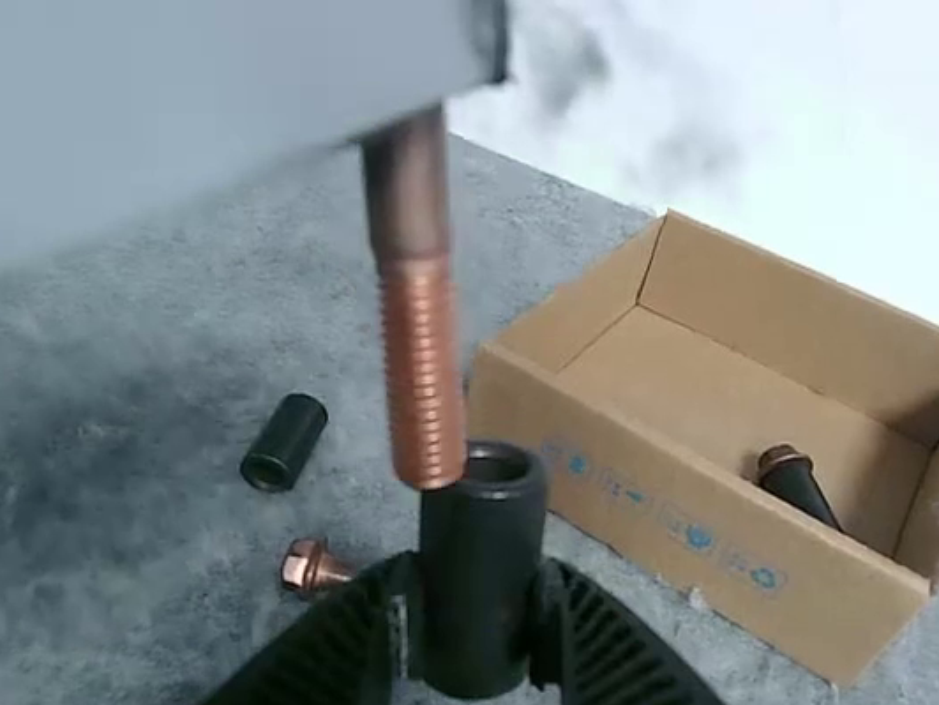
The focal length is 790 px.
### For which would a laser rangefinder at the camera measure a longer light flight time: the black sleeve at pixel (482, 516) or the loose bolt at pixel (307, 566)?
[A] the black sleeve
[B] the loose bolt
[B] the loose bolt

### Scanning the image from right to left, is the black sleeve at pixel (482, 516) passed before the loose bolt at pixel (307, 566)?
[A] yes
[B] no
[A] yes

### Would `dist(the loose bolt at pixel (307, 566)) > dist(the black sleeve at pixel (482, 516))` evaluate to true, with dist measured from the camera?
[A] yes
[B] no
[A] yes

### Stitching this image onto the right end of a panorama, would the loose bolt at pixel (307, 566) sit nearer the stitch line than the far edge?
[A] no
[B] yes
[B] yes

